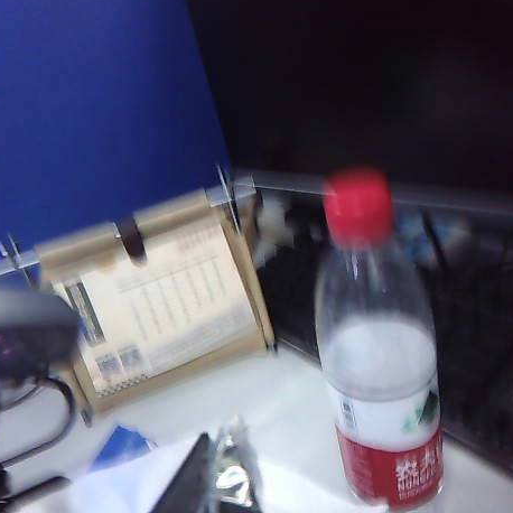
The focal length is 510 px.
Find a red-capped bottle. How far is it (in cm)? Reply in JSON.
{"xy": [374, 323], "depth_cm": 24.9}
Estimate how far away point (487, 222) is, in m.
0.362
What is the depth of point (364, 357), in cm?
25.6
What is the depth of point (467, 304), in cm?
42.2
